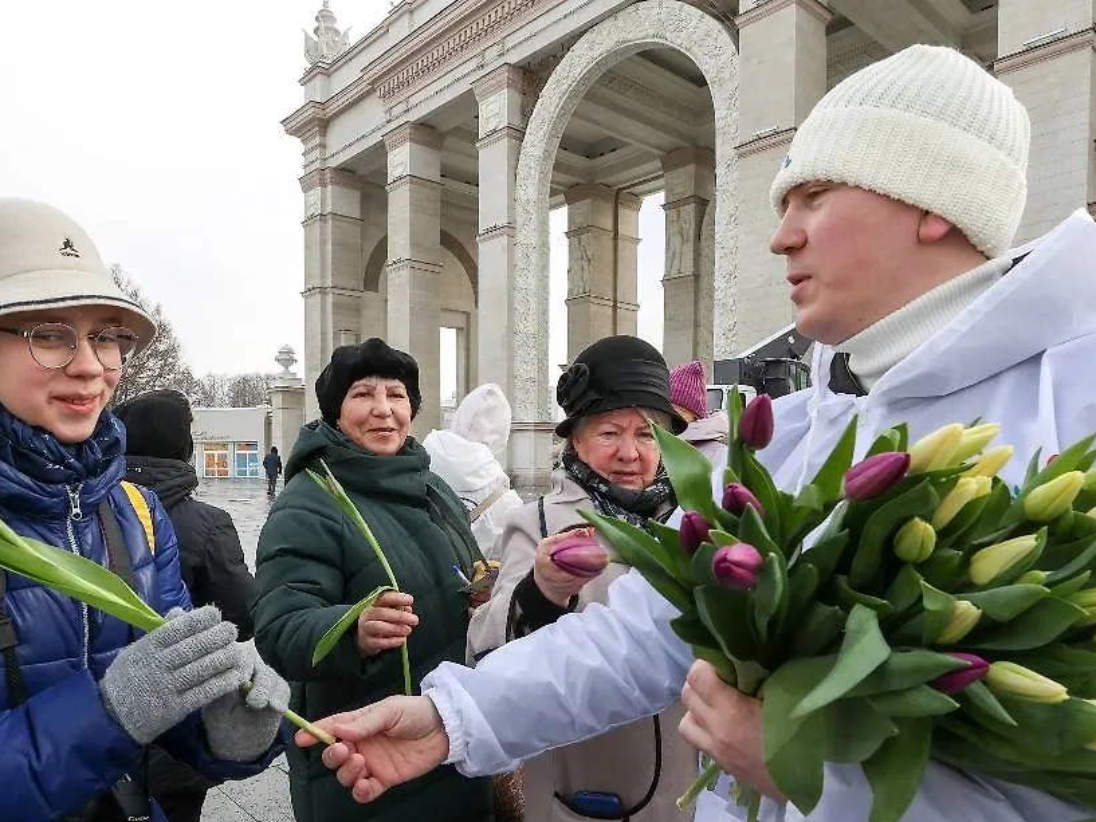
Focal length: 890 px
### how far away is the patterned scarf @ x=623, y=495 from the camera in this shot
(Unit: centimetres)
The patterned scarf @ x=623, y=495 lies at roughly 140.8 centimetres from the camera.

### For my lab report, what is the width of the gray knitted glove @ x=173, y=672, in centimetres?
The width of the gray knitted glove @ x=173, y=672 is 8.6 centimetres.

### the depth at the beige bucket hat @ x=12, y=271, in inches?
The depth of the beige bucket hat @ x=12, y=271 is 37.3 inches.

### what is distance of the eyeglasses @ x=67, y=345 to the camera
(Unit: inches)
Seen from the camera, the eyeglasses @ x=67, y=345 lies at a depth of 38.4 inches.

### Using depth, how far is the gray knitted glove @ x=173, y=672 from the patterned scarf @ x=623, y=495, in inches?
The vector from the gray knitted glove @ x=173, y=672 to the patterned scarf @ x=623, y=495 has a length of 32.0 inches.

